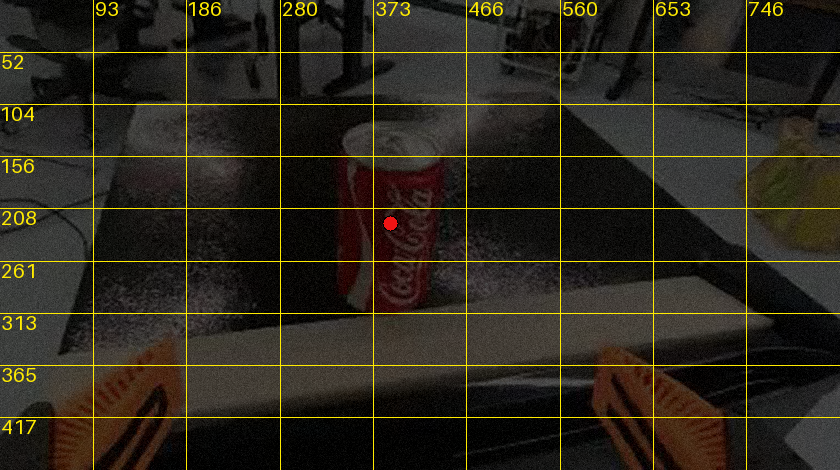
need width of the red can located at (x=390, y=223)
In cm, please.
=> 5.7
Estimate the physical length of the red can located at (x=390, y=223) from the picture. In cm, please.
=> 11.2
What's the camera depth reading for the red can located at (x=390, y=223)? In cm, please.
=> 28.0
